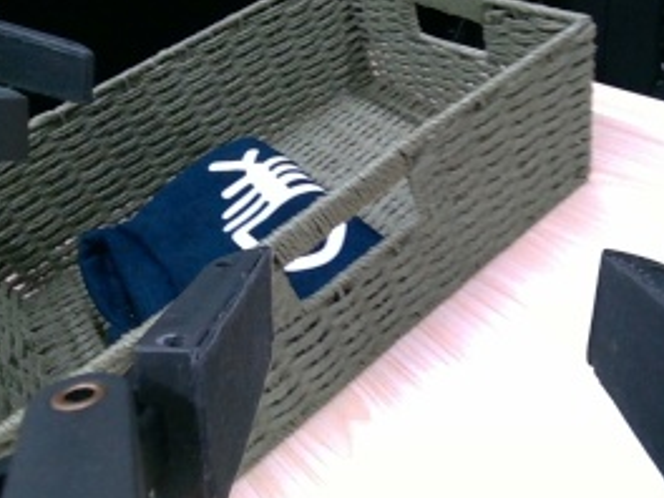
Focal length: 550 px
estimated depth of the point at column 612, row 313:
9 centimetres.
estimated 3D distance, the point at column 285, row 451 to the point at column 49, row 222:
27 centimetres.
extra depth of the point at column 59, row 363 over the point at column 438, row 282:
6 centimetres.
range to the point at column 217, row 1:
95 centimetres.
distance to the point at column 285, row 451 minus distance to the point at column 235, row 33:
-15 centimetres.
